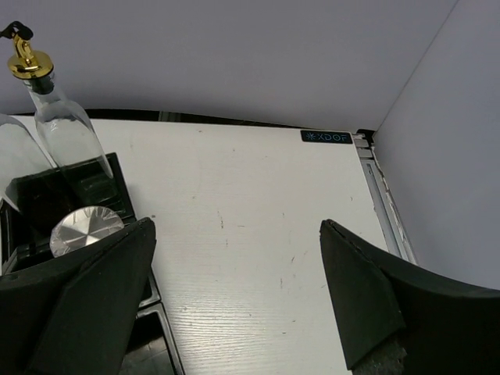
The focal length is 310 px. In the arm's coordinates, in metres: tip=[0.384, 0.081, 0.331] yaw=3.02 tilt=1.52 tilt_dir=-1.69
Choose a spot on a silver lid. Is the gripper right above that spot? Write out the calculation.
Silver lid: at (87, 224)
Spot straight below the gripper: (224, 345)
Offset right in the picture ≈ -0.147 m
Offset up in the picture ≈ 0.081 m
Picture right, in the arm's axes = (cos(yaw), sin(yaw)) = (cos(3.02), sin(3.02)) = (-0.993, 0.121)
Picture up, in the arm's axes = (-sin(yaw), cos(yaw)) = (-0.121, -0.993)
Move = offset right × picture right + offset up × picture up = -0.147 × (-0.993, 0.121) + 0.081 × (-0.121, -0.993) = (0.136, -0.098) m
Goal = tip + move = (0.384, 0.081) + (0.136, -0.098) = (0.520, -0.017) m
Length of the move = √(0.136² + (-0.098)²) = 0.168 m
Lined up (within 0.02 m)? 0.168 ≥ 0.02, so no
